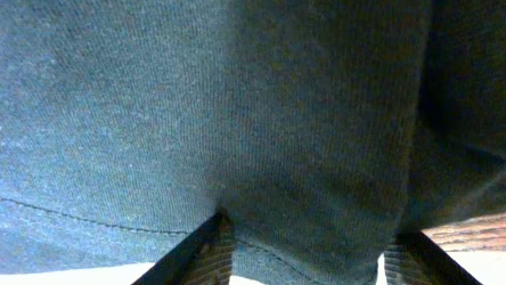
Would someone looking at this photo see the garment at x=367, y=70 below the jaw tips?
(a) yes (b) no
(b)
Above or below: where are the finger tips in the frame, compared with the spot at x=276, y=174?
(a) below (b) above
(a)
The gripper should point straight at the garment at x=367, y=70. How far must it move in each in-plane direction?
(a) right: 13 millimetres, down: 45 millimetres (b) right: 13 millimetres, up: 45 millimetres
(b)
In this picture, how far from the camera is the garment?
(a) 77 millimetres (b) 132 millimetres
(a)
